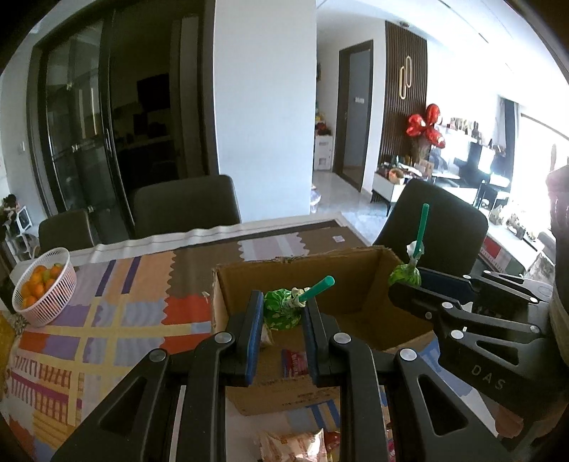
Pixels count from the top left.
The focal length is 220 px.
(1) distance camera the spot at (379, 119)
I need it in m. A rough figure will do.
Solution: 2.0 metres.
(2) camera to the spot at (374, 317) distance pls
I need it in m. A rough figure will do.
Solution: 0.3 metres.
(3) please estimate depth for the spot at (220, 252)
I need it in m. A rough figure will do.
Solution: 0.5 metres.
